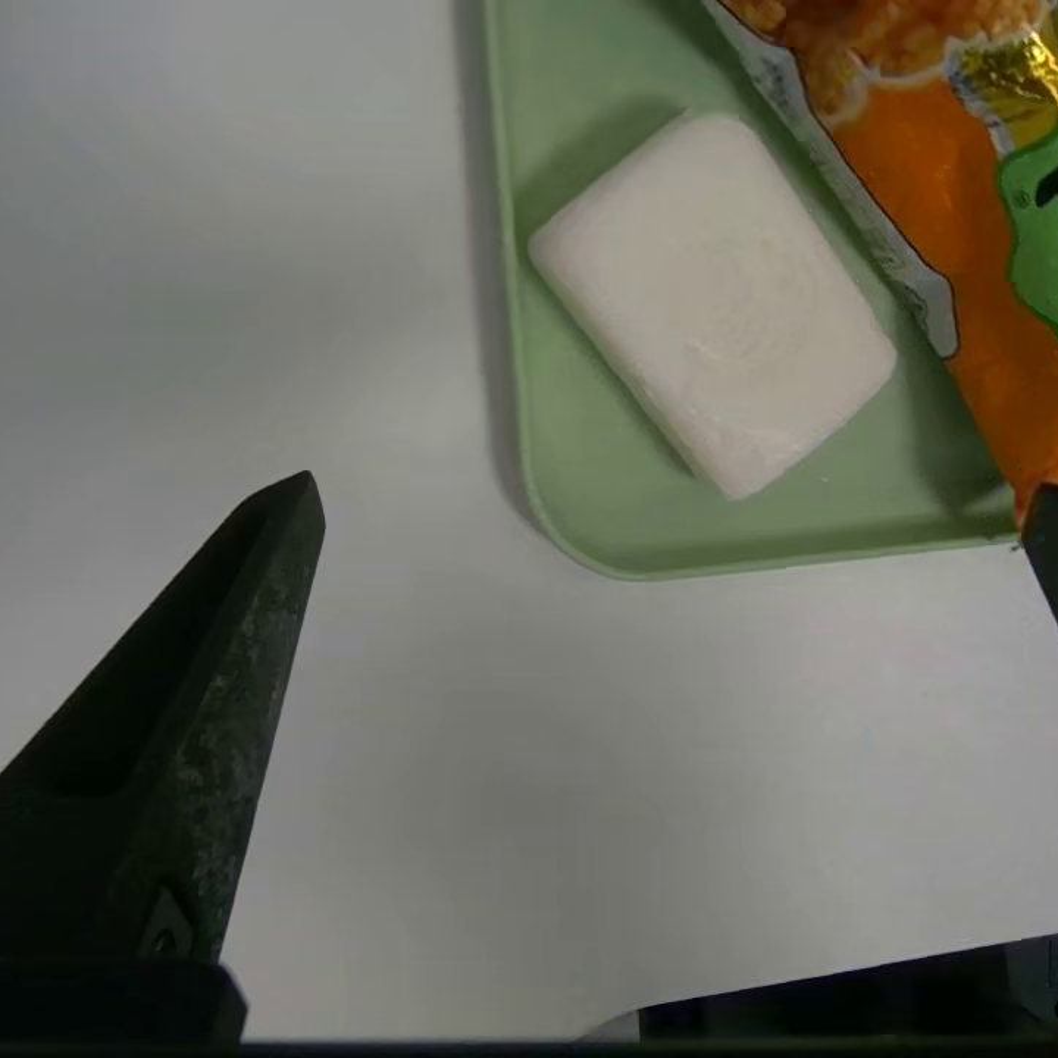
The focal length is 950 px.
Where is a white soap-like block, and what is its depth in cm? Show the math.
Position in the image: (686, 262)
Edges: (618, 163), (824, 440)
Size in pixels = sqrt((824 - 618)^2 + (440 - 163)^2) = 345 px
Physical size: about 8.5 cm
Depth = focal length * physical size / size in pixels = 950 * 8.5 / 345 = 23.4 cm
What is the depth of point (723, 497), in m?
0.272
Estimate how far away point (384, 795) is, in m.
0.272
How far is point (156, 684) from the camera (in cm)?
8.6
